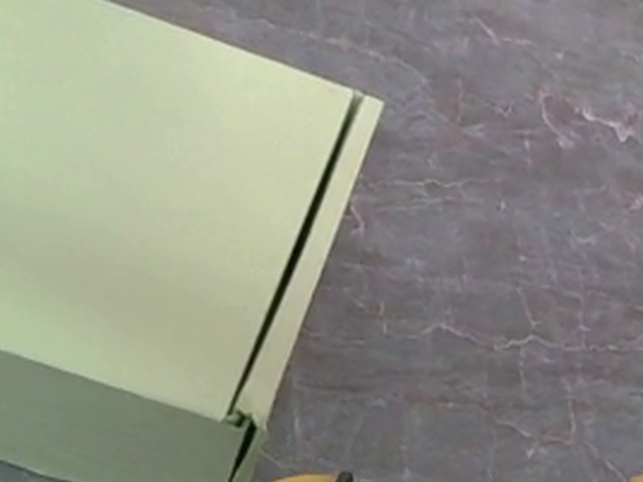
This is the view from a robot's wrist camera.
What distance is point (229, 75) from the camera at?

9.6 inches.

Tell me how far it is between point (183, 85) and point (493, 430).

4.6 inches.

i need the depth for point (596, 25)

14.2 inches.

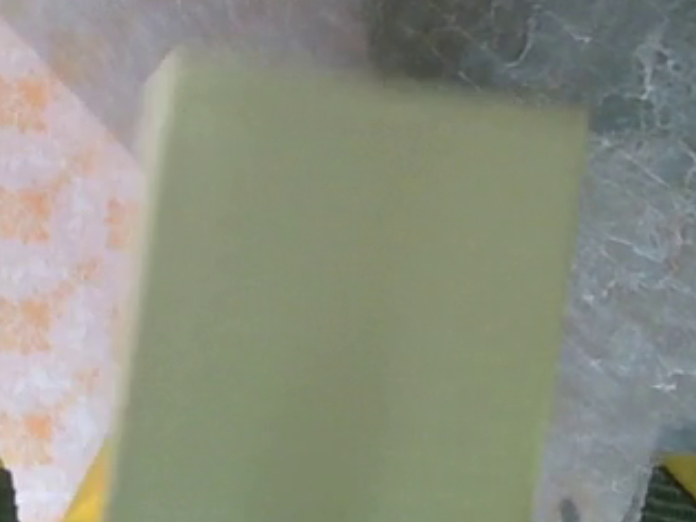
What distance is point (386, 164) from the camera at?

3.2 inches.

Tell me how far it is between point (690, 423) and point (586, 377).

1.5 inches.

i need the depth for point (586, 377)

10.3 inches.

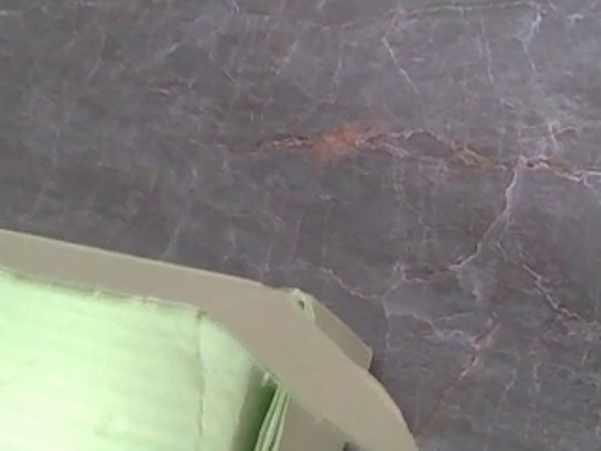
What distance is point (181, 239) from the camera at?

9.9 inches.

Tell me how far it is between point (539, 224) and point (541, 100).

1.8 inches.

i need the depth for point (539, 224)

8.8 inches.

